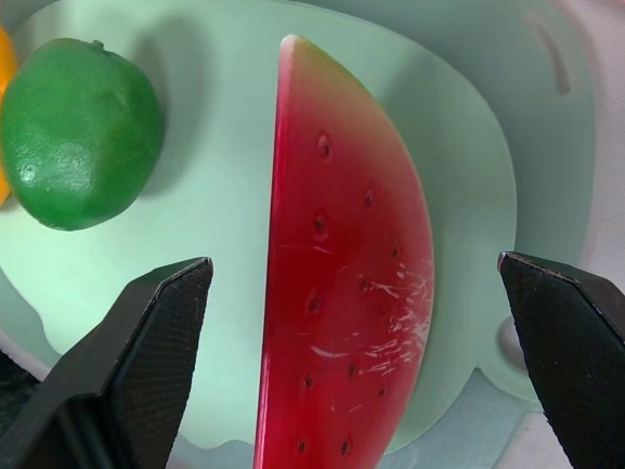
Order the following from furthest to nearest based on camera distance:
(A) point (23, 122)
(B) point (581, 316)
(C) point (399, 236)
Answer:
1. (A) point (23, 122)
2. (C) point (399, 236)
3. (B) point (581, 316)

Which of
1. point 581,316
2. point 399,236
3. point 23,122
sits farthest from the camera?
point 23,122

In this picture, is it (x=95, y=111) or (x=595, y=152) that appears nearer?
(x=595, y=152)

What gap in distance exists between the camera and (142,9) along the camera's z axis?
0.592 feet

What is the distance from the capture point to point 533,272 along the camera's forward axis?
0.086 metres

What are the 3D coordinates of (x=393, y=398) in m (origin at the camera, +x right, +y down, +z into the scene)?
(0.022, 0.045, 0.116)

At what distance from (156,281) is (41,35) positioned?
191 mm

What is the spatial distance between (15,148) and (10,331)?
0.151 metres

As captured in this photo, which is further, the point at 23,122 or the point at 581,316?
the point at 23,122

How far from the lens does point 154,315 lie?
7.0 centimetres

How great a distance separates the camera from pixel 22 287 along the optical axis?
0.234m

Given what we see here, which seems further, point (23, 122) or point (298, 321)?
point (23, 122)

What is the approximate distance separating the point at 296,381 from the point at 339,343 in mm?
14

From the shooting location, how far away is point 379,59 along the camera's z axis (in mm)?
139

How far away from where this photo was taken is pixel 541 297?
83 mm

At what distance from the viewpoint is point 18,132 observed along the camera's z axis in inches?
5.66

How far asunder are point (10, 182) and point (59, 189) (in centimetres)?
1.9

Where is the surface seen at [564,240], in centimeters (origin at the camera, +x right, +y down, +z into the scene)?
(7.2, 0.2, 12.0)

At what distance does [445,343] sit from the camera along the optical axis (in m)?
0.136

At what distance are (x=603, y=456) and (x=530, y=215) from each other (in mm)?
73

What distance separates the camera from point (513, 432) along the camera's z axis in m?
0.131

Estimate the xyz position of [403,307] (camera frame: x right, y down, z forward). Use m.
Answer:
(0.024, 0.019, 0.114)

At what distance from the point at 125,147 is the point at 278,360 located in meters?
0.106
